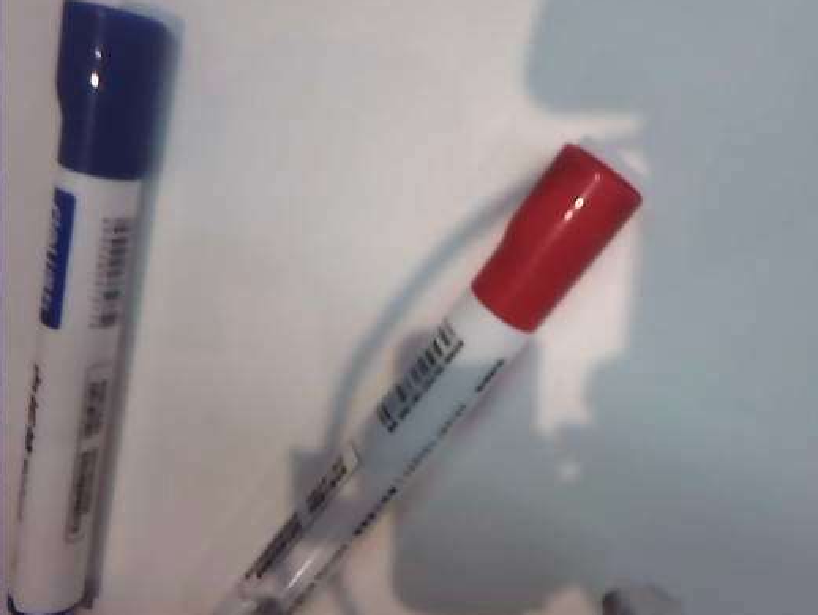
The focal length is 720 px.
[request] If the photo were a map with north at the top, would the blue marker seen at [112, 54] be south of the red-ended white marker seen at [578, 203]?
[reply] no
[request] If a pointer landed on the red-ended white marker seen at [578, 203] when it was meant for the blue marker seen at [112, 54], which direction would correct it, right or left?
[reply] left
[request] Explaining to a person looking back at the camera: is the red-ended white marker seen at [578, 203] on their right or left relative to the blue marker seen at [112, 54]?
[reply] left
